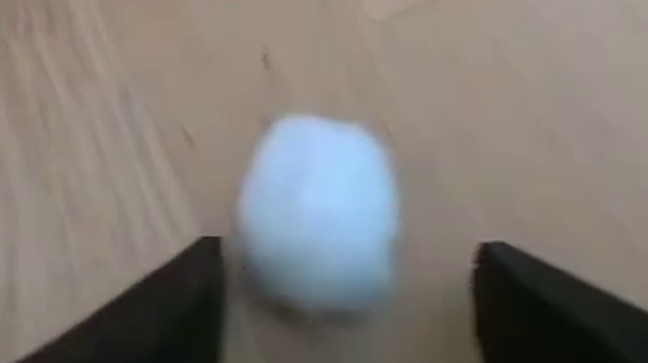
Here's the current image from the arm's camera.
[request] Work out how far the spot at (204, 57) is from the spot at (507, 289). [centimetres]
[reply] 7cm
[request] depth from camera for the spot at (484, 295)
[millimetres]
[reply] 101mm
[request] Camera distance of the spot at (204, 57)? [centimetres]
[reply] 13cm
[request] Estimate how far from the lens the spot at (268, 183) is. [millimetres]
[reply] 112mm
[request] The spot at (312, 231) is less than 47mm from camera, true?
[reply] no
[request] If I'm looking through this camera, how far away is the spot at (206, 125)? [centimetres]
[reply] 12cm
